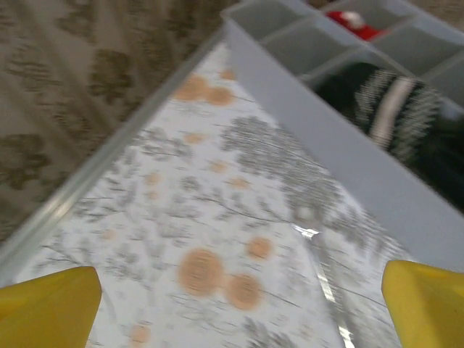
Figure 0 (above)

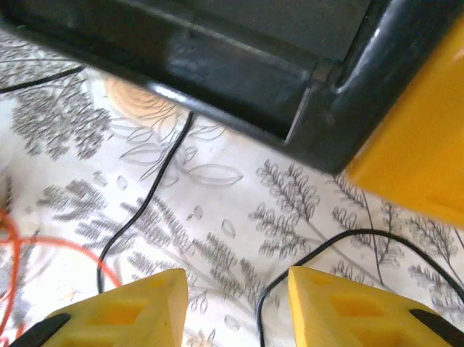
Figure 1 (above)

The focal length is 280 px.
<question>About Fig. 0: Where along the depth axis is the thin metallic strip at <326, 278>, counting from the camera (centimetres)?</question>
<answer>23.5 centimeters</answer>
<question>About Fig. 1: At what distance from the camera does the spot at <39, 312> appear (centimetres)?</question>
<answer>12.7 centimeters</answer>
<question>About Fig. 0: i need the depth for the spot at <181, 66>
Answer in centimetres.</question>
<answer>43.0 centimeters</answer>
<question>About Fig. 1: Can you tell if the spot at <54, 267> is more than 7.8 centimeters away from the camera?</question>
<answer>Yes</answer>
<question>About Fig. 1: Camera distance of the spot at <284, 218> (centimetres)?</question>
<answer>10.3 centimeters</answer>
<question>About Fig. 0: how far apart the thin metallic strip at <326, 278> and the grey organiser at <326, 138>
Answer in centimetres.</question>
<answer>12.0 centimeters</answer>
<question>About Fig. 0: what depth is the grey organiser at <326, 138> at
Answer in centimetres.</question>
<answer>24.9 centimeters</answer>
